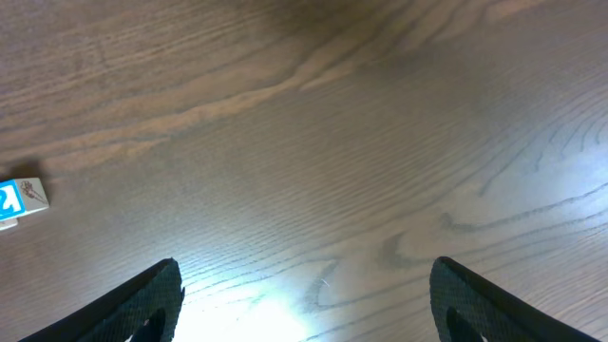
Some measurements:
> For this image, determine the depth of the block at [24, 200]. A rough figure will do. Answer in a sentence.
The scene depth at the block at [24, 200] is 10 in.
> Tell me if the block at [24, 200] is further right than the fingers. True or false?
false
